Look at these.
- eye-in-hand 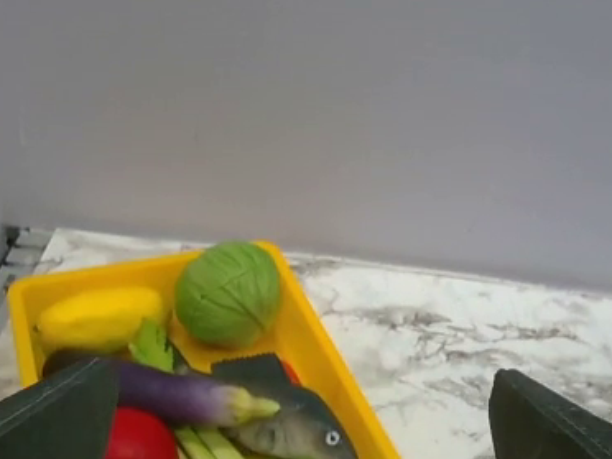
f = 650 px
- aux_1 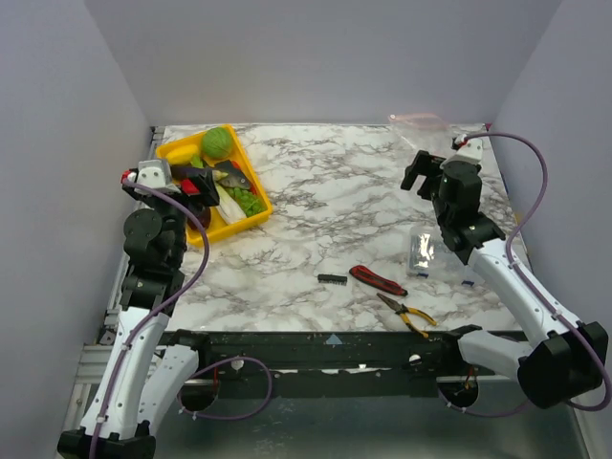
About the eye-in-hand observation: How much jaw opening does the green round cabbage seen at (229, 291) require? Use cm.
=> 9.1 centimetres, roughly.
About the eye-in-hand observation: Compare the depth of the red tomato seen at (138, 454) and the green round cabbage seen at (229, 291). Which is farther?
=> The green round cabbage is further away.
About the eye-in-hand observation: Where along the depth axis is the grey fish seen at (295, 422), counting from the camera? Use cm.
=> 49.1 centimetres or so.
